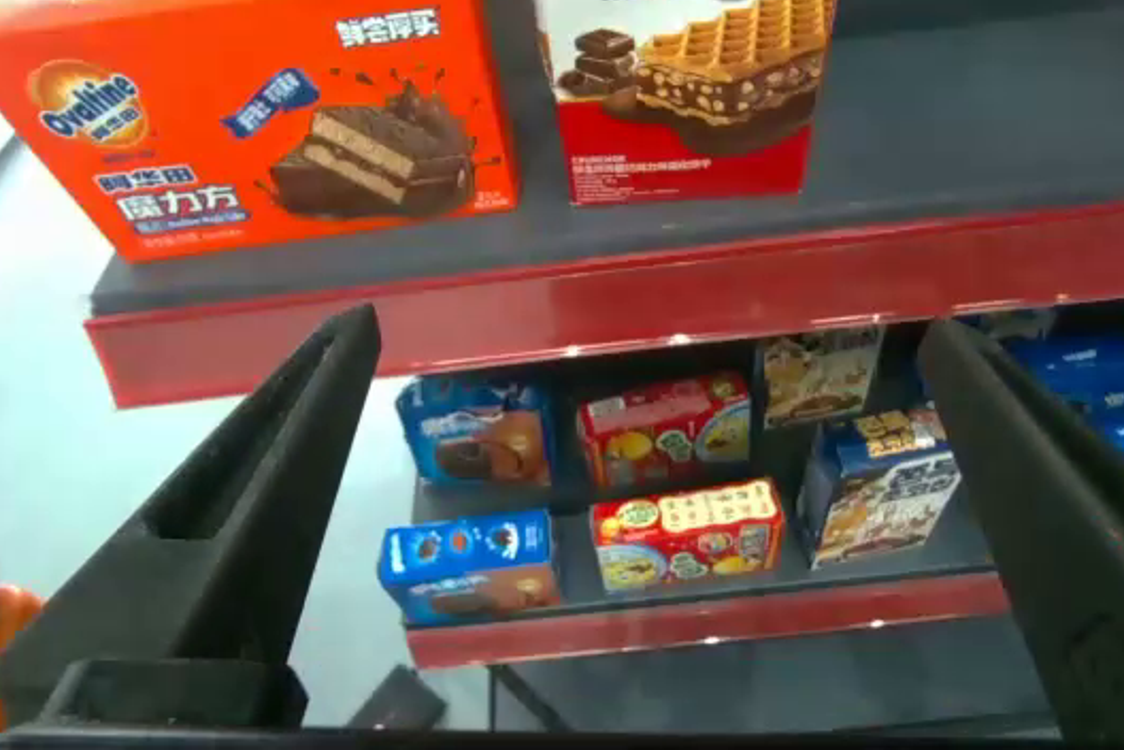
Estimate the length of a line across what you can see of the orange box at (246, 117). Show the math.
Real size ≈ 17.2 cm
Opposite edges: (16, 125), (501, 110)
Size in the image = √((501 - 16)² + (125 - 110)²) = 485 px
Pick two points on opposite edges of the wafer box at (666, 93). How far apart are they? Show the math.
Real size ≈ 9.5 cm
Opposite edges: (556, 93), (816, 93)
Size in the image = 816 - 556 = 260 px
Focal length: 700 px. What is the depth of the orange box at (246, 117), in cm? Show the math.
Depth = focal length × real size / size in the image = 700 × 17.2 / 485 = 24.8 cm
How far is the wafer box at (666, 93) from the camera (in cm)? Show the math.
Depth = focal length × real size / size in the image = 700 × 9.5 / 260 = 25.6 cm
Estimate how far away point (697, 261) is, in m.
0.278
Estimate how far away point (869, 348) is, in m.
0.612
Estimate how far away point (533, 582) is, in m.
0.550
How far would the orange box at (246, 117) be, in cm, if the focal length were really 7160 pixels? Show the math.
Depth = focal length × real size / size in the image = 7160 × 17.2 / 485 = 253.9 cm
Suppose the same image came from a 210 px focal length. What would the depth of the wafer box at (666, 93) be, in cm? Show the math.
Depth = focal length × real size / size in the image = 210 × 9.5 / 260 = 7.7 cm
